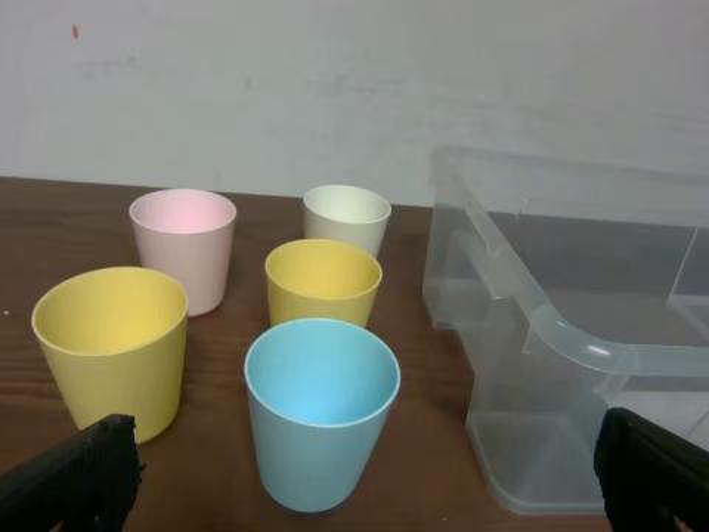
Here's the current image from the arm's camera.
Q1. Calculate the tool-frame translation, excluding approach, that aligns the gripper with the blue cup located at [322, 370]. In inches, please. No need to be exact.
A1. Left by 1 in and down by 4 in

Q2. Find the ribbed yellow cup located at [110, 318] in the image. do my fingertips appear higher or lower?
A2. Lower

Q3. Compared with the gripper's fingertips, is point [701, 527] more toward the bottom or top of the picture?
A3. Bottom

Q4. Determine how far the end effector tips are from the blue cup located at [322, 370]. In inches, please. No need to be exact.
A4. 7 in

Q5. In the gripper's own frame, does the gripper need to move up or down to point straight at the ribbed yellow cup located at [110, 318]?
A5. Down

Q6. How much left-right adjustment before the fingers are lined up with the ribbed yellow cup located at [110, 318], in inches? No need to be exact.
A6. Left by 6 in

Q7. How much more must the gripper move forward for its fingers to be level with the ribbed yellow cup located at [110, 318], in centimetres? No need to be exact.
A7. 18 cm

